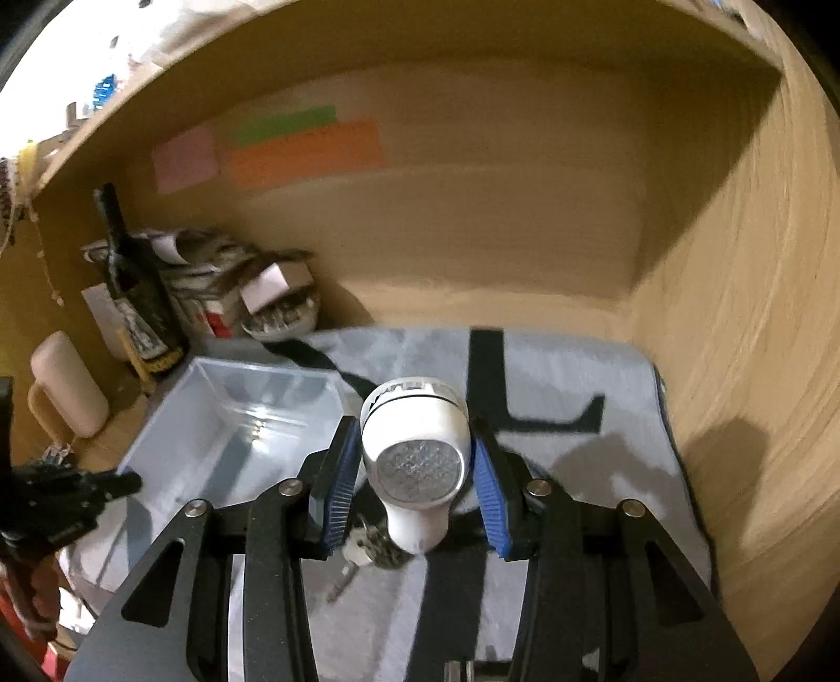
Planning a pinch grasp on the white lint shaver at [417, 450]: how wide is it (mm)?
36 millimeters

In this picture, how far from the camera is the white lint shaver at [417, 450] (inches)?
4 inches

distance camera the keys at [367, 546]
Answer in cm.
21 centimeters

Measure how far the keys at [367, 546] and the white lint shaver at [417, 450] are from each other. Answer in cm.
15 centimeters

